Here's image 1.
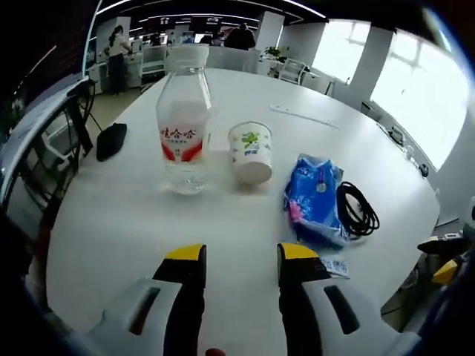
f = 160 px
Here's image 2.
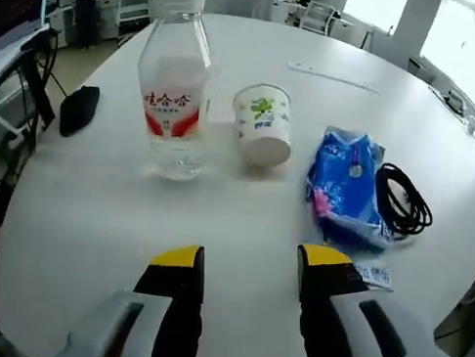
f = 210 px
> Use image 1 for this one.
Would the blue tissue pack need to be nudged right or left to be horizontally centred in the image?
left
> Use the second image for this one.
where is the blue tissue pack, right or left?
right
